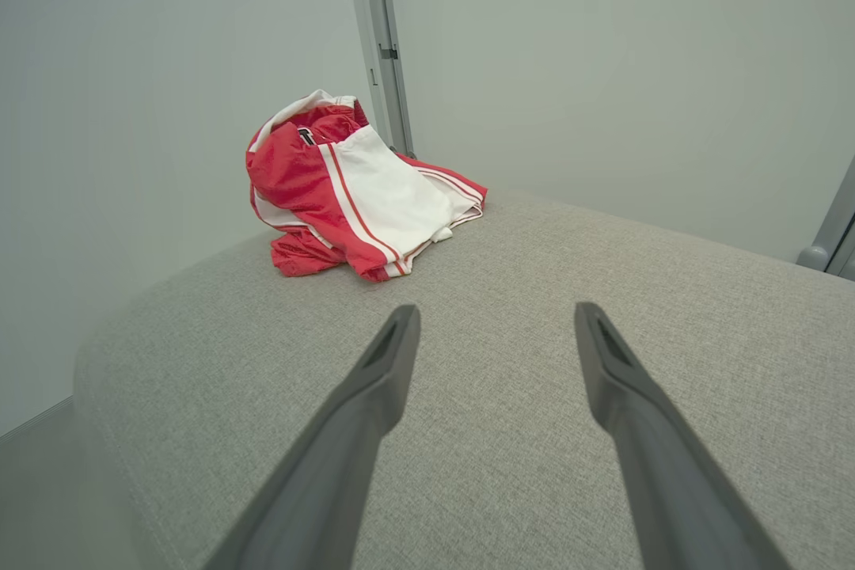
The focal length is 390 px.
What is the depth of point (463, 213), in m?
0.460
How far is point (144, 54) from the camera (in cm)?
58.1
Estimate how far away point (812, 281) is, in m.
0.339
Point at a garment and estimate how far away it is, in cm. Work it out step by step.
Position in the image: (361, 203)
Edge pixels: (252, 139), (417, 254)
Size in the image = √((417 − 252)² + (254 − 139)²) = 201 px
True size ≈ 20.2 cm
Distance from the camera = focal length × true size ÷ size in the image = 390 × 20.2 ÷ 201 = 39.2 cm
